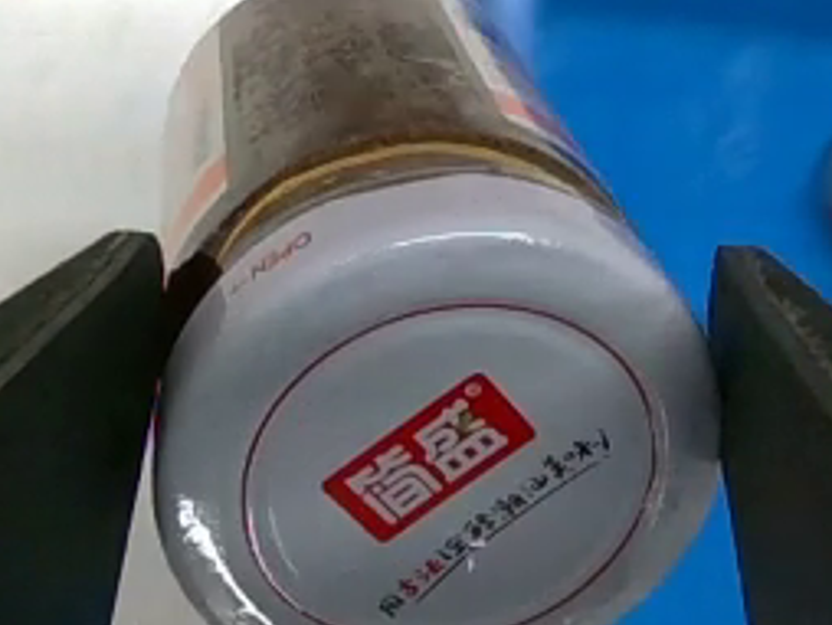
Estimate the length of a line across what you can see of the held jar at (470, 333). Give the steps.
Physical size ≈ 5.2 cm
Edges: (189, 326), (703, 340)
Size in pixels = √((703 - 189)² + (340 - 326)²) = 514 px
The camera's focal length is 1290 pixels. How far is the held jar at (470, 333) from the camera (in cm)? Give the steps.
Distance from the camera = focal length × physical size / size in pixels = 1290 × 5.2 / 514 = 13.1 cm
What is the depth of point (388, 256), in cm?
12.0
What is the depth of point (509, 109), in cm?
15.6
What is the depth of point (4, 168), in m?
0.400
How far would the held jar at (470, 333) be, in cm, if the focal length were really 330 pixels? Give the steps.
Distance from the camera = focal length × physical size / size in pixels = 330 × 5.2 / 514 = 3.3 cm
